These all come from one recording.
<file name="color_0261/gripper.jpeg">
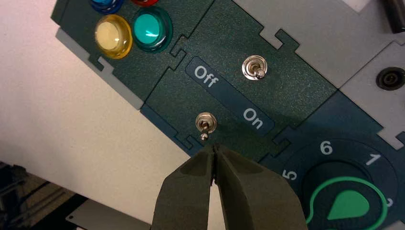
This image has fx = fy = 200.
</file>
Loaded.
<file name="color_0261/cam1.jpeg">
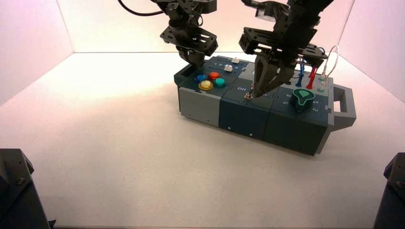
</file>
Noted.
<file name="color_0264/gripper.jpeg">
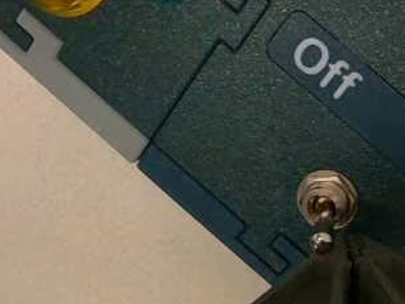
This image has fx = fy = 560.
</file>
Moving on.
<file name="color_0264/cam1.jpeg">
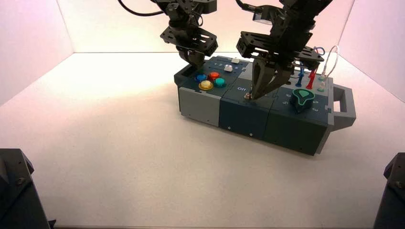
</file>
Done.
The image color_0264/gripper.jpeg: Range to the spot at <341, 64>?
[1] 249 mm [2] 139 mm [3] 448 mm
2
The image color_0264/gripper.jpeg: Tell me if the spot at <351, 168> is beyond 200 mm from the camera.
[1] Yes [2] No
2
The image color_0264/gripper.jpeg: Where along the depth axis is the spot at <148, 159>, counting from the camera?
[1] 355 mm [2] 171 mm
2
